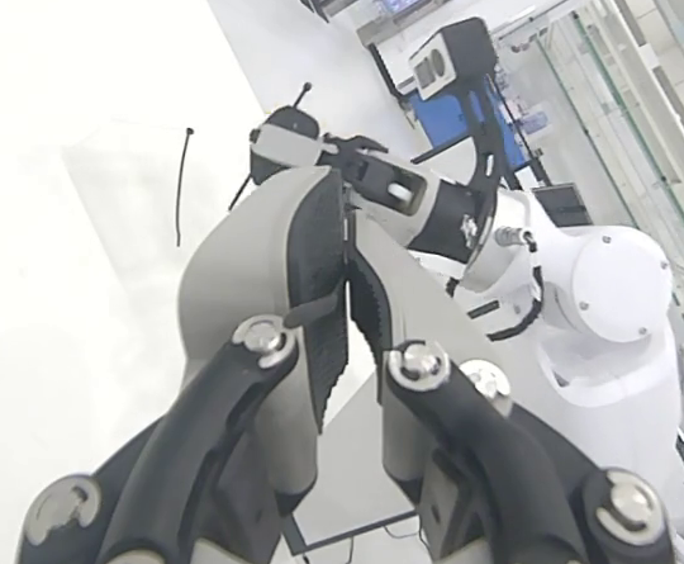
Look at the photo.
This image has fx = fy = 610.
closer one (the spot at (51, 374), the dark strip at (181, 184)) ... the spot at (51, 374)
